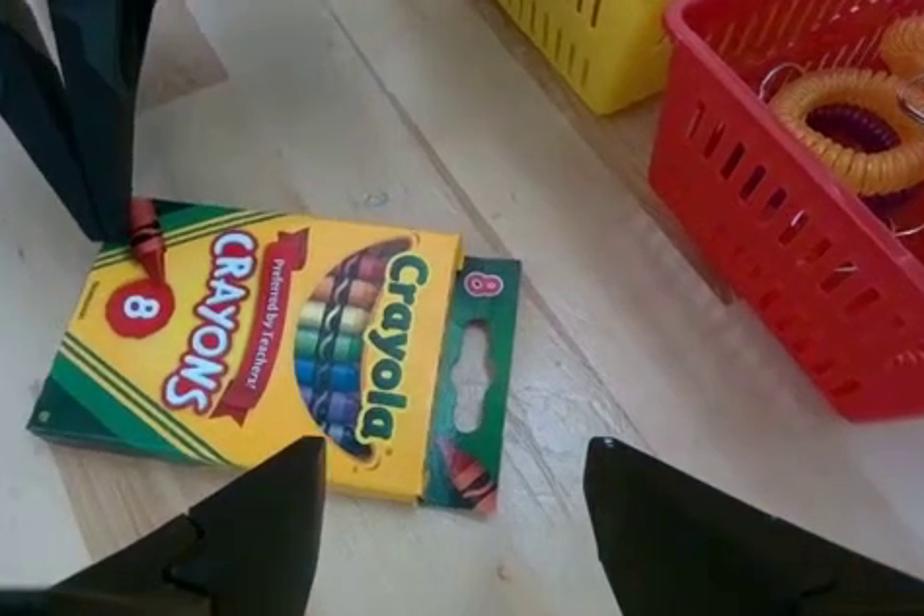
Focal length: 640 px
Lining the jaws up with the red bin near (827,215) requires a translation of 8.0 cm to the right and 3.7 cm up.
The fingertips would draw even with the red bin near (827,215) after a forward move of 3.7 cm.
